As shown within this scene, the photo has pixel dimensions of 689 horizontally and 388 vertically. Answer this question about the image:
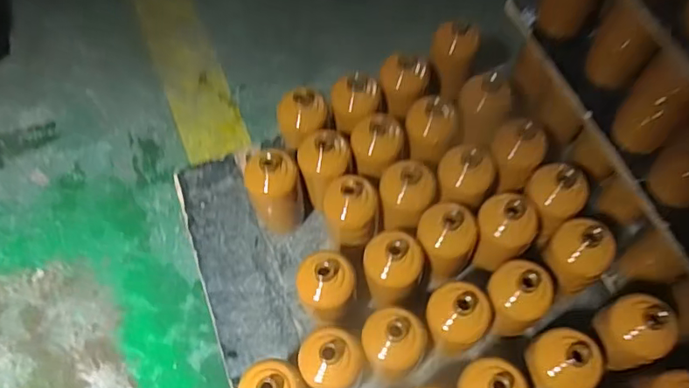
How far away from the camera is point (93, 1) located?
1.31m

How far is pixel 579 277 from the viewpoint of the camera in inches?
28.66

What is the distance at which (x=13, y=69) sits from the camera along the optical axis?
1.19m

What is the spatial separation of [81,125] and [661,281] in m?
1.12

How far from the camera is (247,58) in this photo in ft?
3.93

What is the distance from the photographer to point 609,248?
0.70 metres

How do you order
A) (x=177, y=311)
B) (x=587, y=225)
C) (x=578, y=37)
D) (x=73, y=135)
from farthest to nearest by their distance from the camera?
(x=73, y=135)
(x=177, y=311)
(x=578, y=37)
(x=587, y=225)

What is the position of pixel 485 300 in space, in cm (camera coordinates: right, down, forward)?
(18.5, 13.9, 70.3)

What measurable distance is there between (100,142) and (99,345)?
1.377 ft

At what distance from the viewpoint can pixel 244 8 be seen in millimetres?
1239

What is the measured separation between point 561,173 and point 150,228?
0.75 metres

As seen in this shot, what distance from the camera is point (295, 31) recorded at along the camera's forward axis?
1222mm

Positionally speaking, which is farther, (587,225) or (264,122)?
(264,122)

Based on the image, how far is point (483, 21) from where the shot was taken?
117.8 centimetres

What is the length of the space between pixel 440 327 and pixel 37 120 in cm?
95.0

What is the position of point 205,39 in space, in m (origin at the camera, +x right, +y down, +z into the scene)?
(-0.317, -0.353, 1.228)

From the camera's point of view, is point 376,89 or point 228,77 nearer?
point 376,89

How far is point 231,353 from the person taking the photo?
841 millimetres

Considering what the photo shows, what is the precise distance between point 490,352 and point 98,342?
0.68 metres

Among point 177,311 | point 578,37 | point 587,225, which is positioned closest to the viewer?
point 587,225

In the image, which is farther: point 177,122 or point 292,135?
point 177,122

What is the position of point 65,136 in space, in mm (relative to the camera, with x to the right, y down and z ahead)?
(-588, -121, 1130)

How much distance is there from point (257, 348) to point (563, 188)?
517 mm
